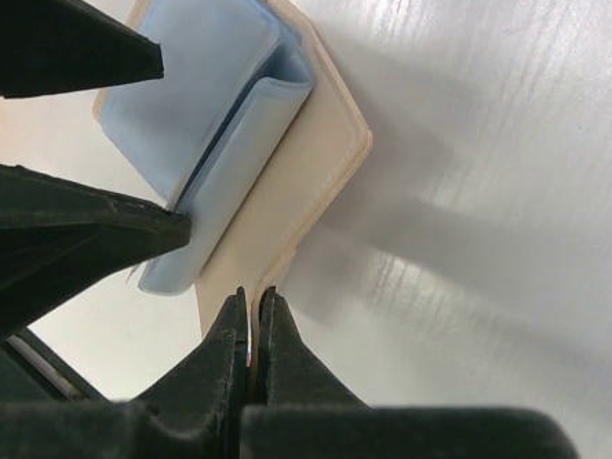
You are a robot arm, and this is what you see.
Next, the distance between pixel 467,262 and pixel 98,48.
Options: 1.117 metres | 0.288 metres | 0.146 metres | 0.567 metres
0.146 metres
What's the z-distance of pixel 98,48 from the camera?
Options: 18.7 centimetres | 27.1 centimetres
18.7 centimetres
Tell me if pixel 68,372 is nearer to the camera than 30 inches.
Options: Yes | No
Yes
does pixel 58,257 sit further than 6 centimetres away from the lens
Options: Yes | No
Yes
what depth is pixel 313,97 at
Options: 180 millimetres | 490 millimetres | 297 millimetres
180 millimetres
